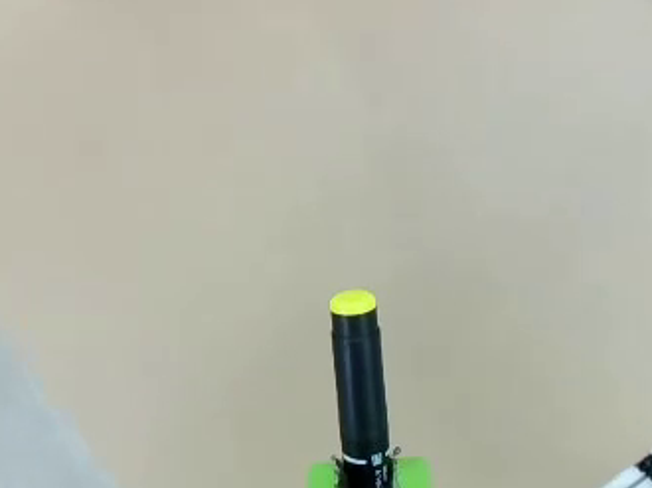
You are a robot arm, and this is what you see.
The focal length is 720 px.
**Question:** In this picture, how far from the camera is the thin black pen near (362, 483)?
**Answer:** Roughly 13.0 cm.

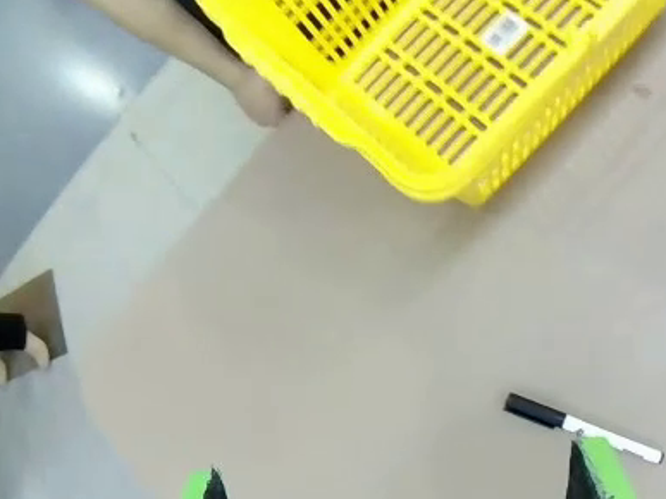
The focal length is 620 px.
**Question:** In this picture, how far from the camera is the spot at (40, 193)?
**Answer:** Roughly 197.9 cm.

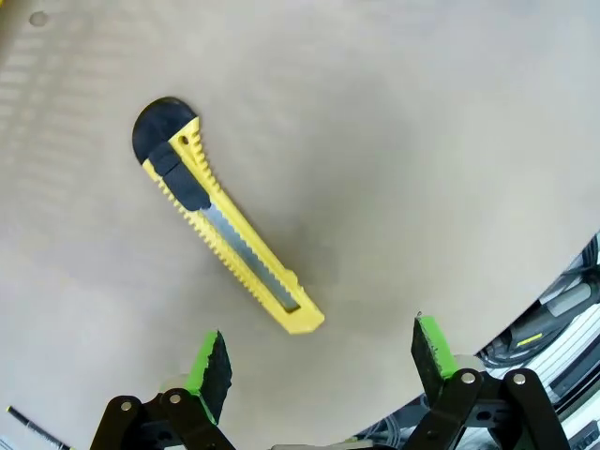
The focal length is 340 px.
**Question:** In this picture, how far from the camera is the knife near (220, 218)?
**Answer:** Roughly 16.4 cm.

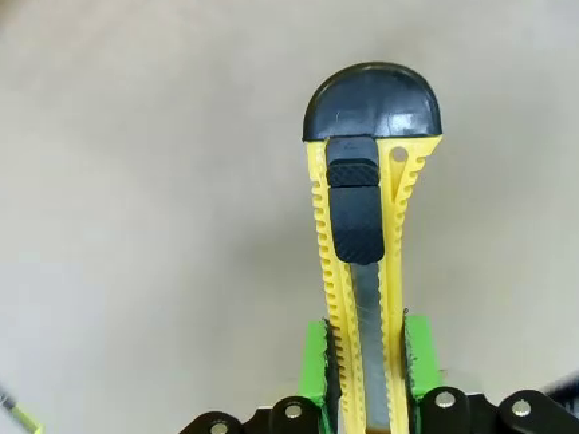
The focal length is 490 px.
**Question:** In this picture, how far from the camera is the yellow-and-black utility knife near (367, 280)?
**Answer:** Roughly 12.6 cm.

